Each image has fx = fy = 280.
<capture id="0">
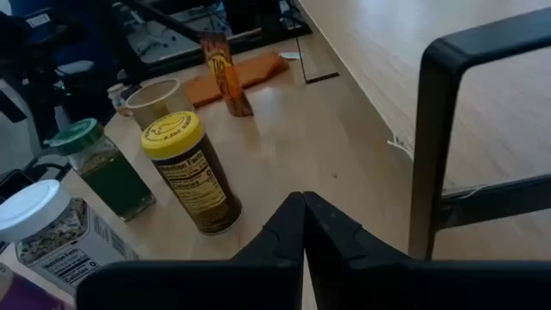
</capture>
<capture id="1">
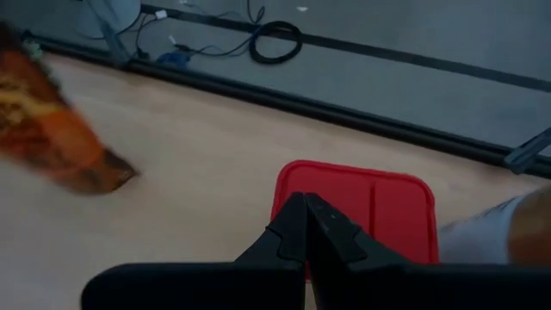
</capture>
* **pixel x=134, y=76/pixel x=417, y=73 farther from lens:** pixel x=417, y=73
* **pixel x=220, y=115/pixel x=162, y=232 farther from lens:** pixel x=220, y=115
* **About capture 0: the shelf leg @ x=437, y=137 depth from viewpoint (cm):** 5.5
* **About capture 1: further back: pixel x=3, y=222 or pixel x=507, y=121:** pixel x=507, y=121
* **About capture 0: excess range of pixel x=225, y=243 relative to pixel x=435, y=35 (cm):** 11.7
